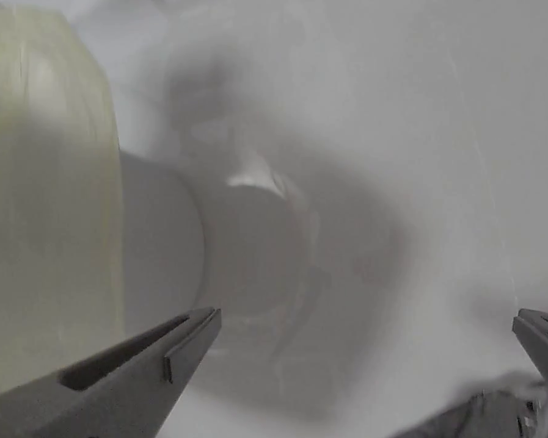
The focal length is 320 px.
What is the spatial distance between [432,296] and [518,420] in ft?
0.372

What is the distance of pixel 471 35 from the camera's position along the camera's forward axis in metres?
0.227

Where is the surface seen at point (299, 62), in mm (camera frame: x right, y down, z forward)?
(20, -153, 290)

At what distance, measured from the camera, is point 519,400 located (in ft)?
0.556

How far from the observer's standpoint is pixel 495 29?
218 mm

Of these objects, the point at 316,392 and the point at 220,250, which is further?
the point at 220,250

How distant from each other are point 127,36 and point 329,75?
0.306 m

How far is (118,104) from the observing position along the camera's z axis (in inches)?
14.92

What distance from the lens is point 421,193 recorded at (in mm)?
241

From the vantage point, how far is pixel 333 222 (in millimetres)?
267

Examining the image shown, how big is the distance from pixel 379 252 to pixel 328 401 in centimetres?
13.7

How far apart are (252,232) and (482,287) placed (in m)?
0.203

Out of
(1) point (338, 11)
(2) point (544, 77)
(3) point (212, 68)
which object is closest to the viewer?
(2) point (544, 77)

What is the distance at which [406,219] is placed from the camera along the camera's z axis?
0.245 m

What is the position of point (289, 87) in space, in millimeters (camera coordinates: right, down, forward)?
(11, -126, 292)

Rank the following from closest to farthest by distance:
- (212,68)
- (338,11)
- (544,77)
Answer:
(544,77) < (338,11) < (212,68)

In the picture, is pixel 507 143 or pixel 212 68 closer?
pixel 507 143

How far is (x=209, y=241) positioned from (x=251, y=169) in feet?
0.256

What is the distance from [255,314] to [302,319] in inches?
1.68

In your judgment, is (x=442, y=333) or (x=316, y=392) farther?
(x=316, y=392)

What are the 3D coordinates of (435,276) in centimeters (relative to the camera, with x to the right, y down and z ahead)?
(12.7, 5.0, 23.3)

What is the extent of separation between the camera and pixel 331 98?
27.5 cm

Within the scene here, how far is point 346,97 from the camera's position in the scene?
10.64 inches
